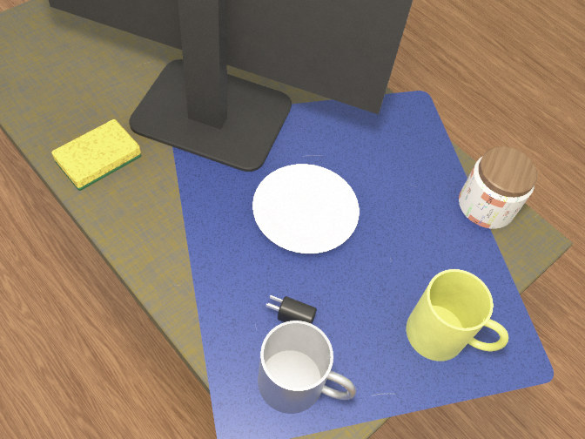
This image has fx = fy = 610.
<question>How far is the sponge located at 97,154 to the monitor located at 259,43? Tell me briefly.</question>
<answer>About 28.4 centimeters.</answer>
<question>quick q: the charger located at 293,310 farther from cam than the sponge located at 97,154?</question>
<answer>no</answer>
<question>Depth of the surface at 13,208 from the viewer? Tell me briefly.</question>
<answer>Looks like 187.6 centimeters.</answer>
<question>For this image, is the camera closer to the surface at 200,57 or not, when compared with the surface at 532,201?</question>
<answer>yes</answer>
